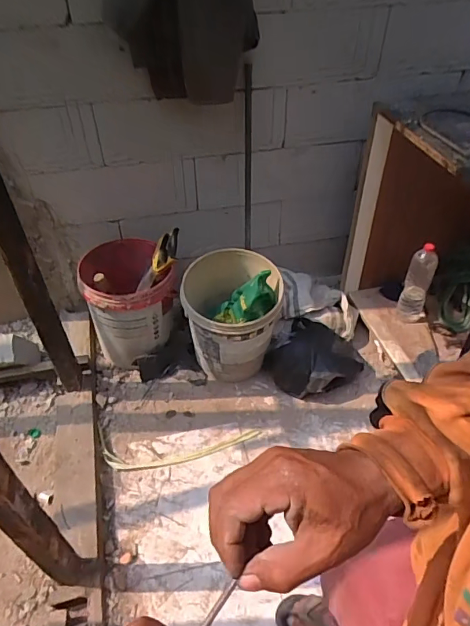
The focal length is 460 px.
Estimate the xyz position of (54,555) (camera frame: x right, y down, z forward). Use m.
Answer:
(-0.399, 0.535, 1.006)

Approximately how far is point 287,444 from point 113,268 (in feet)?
3.019

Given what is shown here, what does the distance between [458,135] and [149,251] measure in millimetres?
1084

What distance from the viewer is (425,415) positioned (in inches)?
12.18

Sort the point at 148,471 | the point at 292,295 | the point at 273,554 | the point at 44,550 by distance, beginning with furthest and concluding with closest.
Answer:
the point at 292,295, the point at 148,471, the point at 44,550, the point at 273,554

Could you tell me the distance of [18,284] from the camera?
1301mm

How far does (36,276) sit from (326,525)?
1.227 meters

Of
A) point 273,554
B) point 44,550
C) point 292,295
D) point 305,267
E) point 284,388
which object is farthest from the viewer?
point 305,267

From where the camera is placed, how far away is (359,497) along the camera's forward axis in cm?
27.7

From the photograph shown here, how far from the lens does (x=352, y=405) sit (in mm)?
1549

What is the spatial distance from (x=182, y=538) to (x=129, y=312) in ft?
2.297

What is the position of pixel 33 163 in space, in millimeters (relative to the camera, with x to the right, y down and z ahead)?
(-700, -521, 1588)

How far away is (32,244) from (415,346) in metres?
1.484

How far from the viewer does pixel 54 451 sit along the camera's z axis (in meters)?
1.462

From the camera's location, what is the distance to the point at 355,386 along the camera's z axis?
1581 millimetres

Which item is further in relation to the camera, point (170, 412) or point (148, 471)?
point (170, 412)

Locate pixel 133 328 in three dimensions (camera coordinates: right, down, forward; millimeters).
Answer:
(-351, 55, 1577)

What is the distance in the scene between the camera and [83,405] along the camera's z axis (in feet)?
5.017

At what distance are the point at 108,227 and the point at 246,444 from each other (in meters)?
0.971

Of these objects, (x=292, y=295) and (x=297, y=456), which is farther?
(x=292, y=295)

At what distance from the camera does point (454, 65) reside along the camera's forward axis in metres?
1.565

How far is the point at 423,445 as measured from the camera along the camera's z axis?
0.302 m

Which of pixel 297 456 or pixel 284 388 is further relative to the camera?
pixel 284 388
